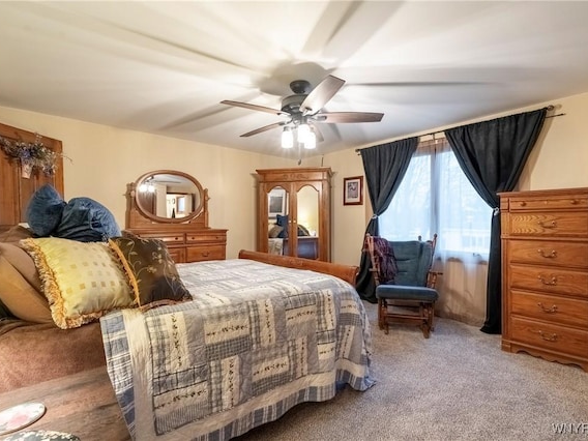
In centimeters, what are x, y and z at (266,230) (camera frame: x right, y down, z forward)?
(-44, 15, 461)

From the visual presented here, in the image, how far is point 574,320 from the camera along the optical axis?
2383mm

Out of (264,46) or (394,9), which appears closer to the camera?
(394,9)

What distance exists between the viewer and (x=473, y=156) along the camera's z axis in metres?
3.35

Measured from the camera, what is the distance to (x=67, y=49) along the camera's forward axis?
1861 mm

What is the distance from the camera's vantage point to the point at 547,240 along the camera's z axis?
2.50 m

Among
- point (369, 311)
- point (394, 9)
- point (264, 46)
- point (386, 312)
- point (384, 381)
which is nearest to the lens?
point (394, 9)

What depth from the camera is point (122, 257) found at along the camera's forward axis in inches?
58.1

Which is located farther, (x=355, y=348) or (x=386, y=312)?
(x=386, y=312)

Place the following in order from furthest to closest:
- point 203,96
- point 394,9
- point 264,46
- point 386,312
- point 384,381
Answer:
1. point 386,312
2. point 203,96
3. point 384,381
4. point 264,46
5. point 394,9

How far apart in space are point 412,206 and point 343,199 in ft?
3.76

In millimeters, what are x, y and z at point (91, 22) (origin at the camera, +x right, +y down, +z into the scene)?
(-1137, -1112, 1610)

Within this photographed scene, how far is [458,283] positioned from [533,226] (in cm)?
122

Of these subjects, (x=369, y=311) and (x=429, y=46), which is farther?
(x=369, y=311)

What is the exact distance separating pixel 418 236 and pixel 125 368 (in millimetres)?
3528

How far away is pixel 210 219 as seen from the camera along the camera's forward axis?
4459 millimetres

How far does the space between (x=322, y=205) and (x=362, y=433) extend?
321cm

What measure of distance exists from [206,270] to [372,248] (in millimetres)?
1901

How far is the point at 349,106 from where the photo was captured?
2.90m

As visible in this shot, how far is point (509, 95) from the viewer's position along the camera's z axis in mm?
2759

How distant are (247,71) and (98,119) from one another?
216cm

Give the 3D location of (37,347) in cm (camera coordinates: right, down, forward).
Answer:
(-103, 51, 114)

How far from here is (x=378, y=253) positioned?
348 cm
